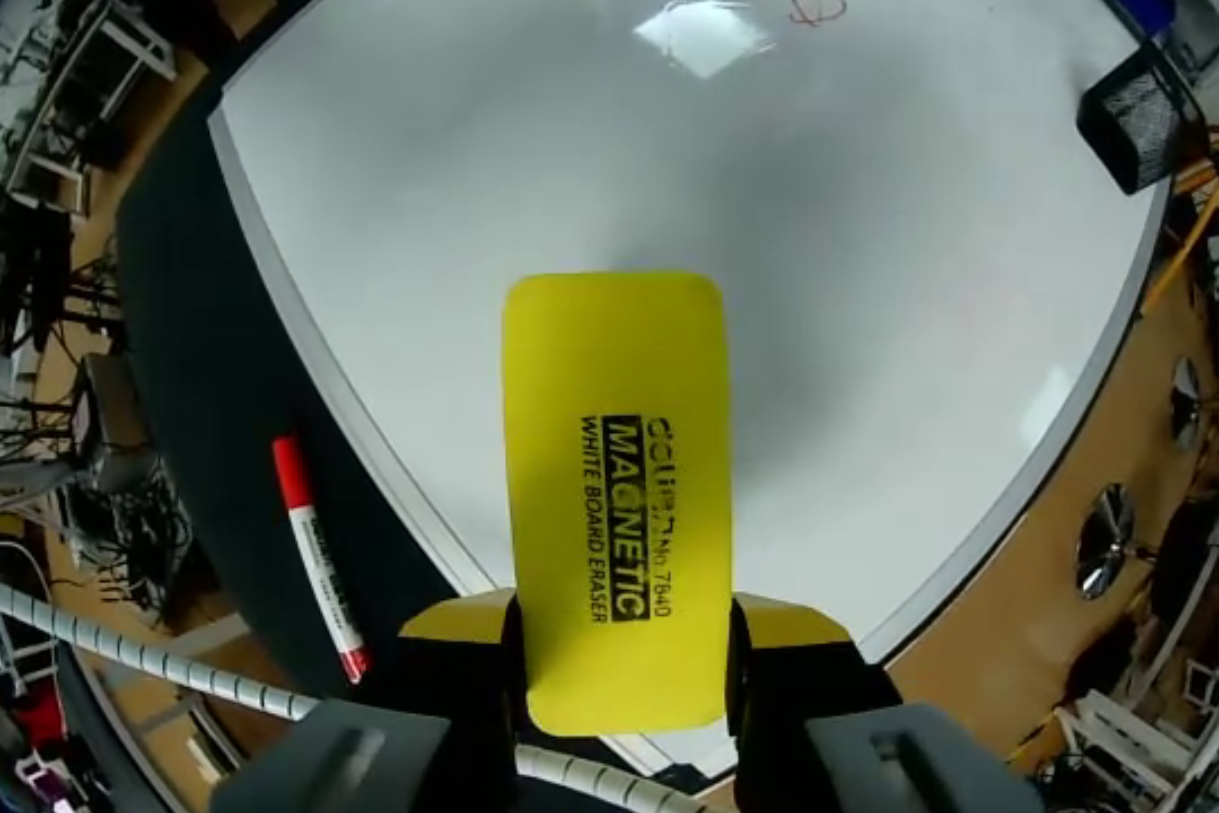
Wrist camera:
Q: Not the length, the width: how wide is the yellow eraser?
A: 43 millimeters or so.
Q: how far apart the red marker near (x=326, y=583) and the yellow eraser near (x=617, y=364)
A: 209 millimeters
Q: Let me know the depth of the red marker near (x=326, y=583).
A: Looks like 194 millimeters.
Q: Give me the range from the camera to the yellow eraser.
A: Roughly 94 millimeters from the viewpoint.
